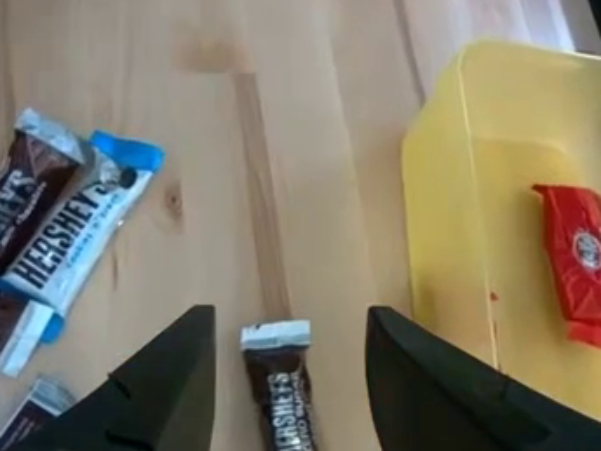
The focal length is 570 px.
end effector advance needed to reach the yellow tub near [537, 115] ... 200 mm
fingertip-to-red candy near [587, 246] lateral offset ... right: 154 mm
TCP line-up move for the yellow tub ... right: 137 mm, up: 15 mm
